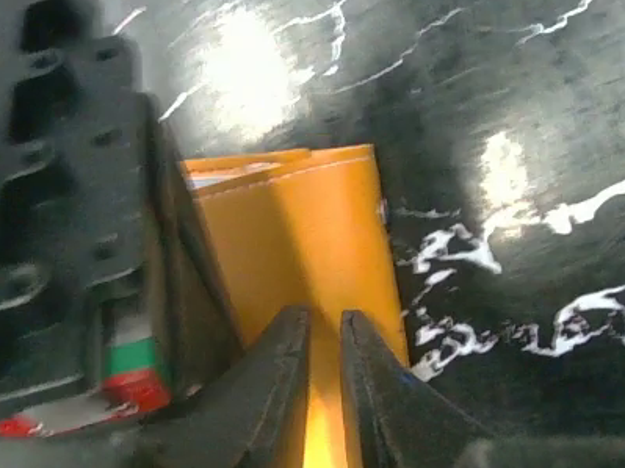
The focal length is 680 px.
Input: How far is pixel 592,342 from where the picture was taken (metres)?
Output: 0.141 meters
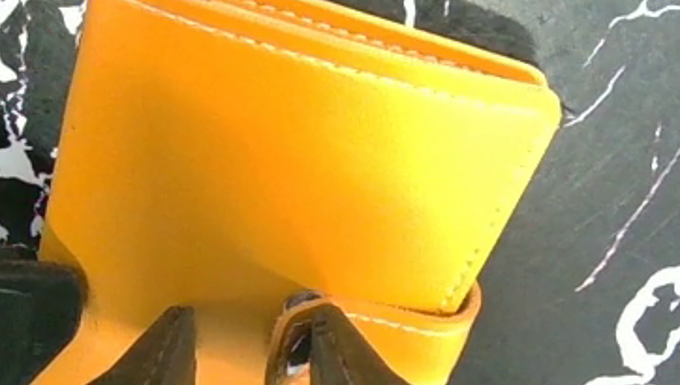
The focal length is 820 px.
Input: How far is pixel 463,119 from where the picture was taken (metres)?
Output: 0.128 meters
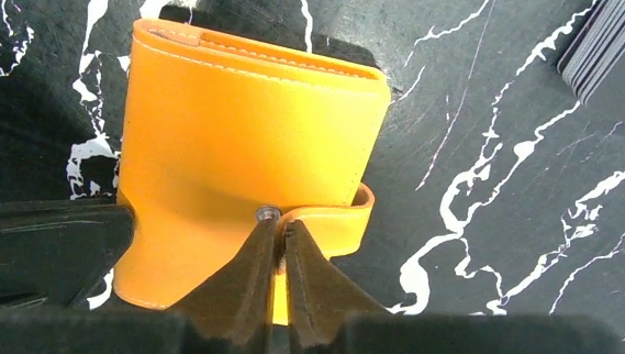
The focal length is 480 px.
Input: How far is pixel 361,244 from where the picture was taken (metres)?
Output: 0.191 meters
